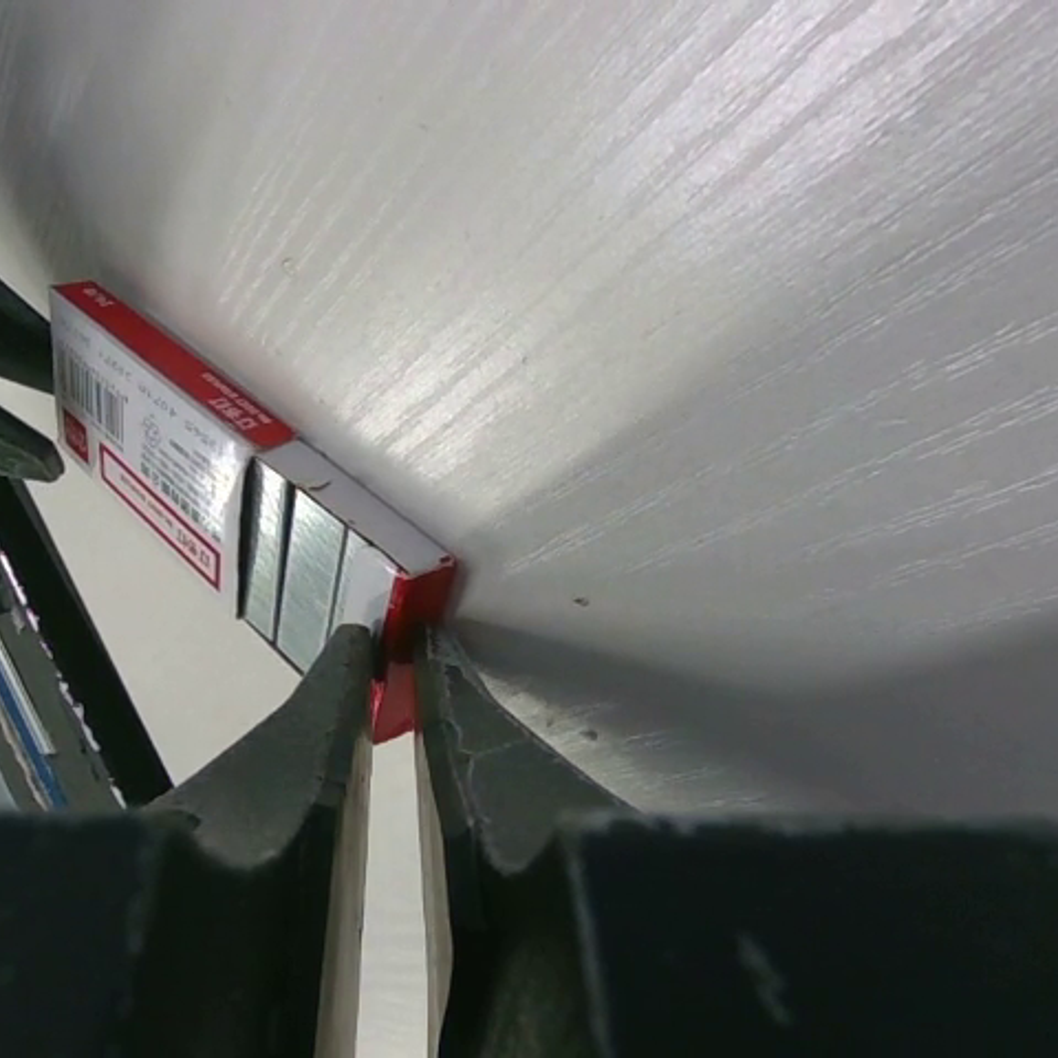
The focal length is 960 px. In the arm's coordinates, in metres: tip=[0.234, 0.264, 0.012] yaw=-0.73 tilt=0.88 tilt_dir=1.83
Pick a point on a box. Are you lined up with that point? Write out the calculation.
Box: at (292, 541)
Where the gripper would land if lowered straight down: (390, 639)
Gap right in the picture ≈ -0.021 m
Gap up in the picture ≈ 0.010 m
Picture right, in the arm's axes = (cos(yaw), sin(yaw)) = (cos(-0.73), sin(-0.73)) = (0.745, -0.667)
Picture up, in the arm's axes = (-sin(yaw), cos(yaw)) = (0.667, 0.745)
Move = gap right × picture right + gap up × picture up = -0.021 × (0.745, -0.667) + 0.010 × (0.667, 0.745) = (-0.009, 0.021) m
New position = tip + move = (0.234, 0.264) + (-0.009, 0.021) = (0.225, 0.285) m
Length of the move = √((-0.009)² + 0.021²) = 0.023 m
Lined up (within 0.02 m)? 0.023 ≥ 0.02, so no
